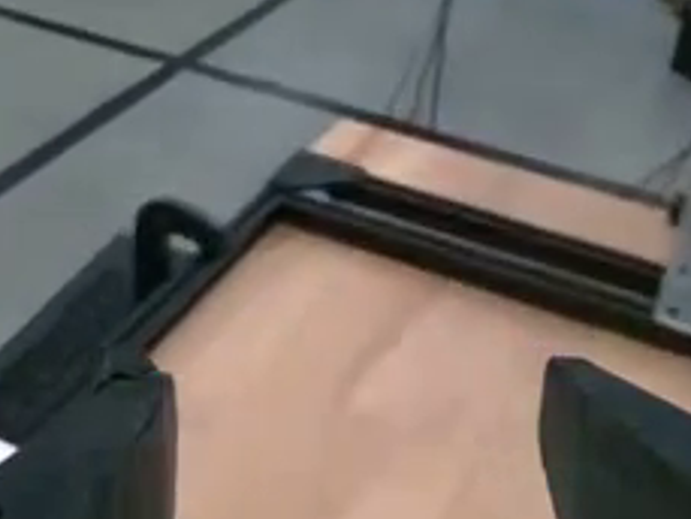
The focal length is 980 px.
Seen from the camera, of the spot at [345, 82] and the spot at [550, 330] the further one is the spot at [345, 82].
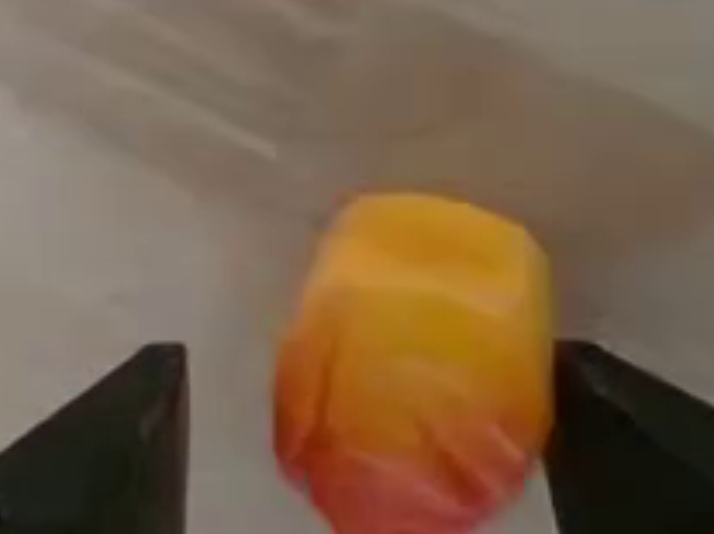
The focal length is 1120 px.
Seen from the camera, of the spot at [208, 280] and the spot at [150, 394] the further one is the spot at [208, 280].
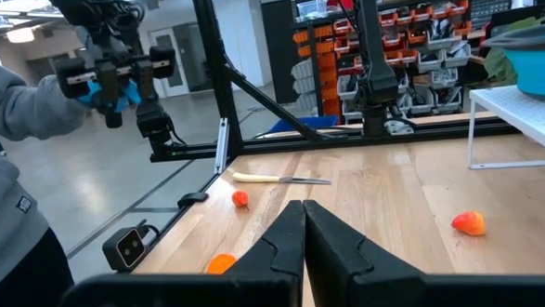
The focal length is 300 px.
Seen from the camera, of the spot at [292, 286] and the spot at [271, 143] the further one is the spot at [271, 143].
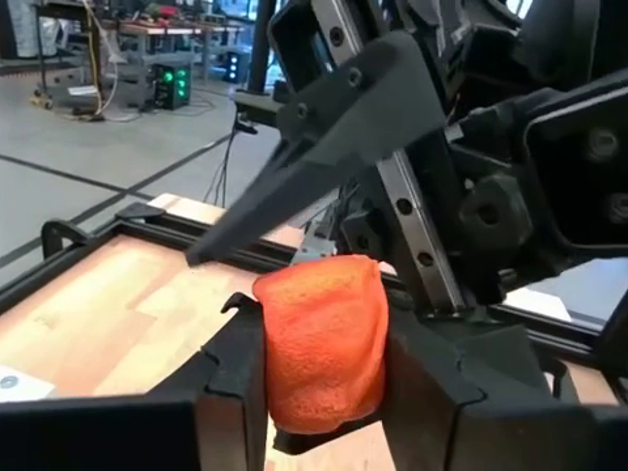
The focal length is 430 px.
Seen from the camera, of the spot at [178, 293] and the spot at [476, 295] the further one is the spot at [178, 293].
